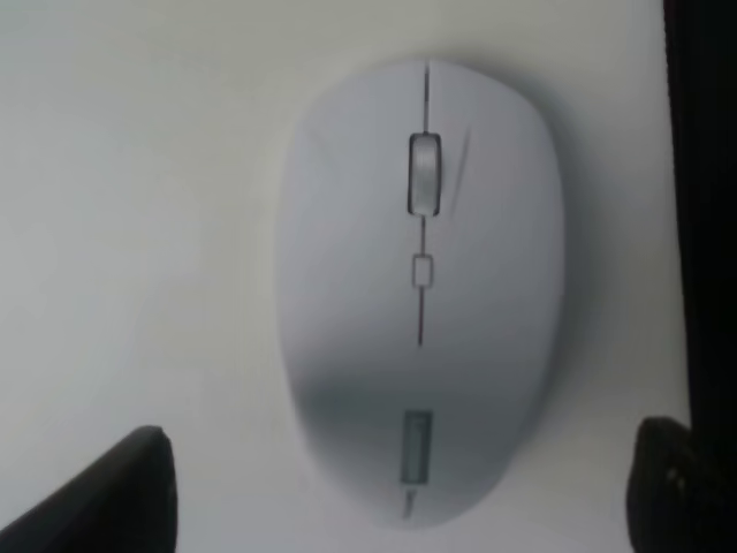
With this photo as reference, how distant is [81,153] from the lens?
167 millimetres

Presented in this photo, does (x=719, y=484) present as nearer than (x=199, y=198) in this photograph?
Yes

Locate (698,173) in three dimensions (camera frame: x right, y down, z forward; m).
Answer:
(0.077, -0.023, 0.164)

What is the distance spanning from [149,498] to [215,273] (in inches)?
3.15

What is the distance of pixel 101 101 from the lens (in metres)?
0.165

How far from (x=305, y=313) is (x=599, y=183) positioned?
0.253 ft

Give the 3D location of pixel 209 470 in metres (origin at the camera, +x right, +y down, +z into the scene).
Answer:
(-0.041, 0.051, 0.182)

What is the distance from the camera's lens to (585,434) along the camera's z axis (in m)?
0.180

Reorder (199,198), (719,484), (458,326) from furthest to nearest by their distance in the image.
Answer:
(199,198)
(458,326)
(719,484)

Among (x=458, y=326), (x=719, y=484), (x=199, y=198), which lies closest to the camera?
(x=719, y=484)

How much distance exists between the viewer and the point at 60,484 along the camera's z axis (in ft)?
0.600

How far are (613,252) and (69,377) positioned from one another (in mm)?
138

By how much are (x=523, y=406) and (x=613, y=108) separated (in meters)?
0.073

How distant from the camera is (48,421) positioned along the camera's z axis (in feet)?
0.589

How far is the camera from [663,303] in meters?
0.174

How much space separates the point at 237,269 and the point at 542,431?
0.088 metres

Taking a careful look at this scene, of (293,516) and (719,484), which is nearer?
(719,484)

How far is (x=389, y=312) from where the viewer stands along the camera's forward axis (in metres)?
0.146

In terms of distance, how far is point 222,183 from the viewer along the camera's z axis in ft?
0.552

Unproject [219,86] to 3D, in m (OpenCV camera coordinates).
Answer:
(-0.034, -0.043, 0.164)

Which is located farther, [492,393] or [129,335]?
[129,335]

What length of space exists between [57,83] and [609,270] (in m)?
0.138

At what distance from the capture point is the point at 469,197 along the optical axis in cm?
14.6
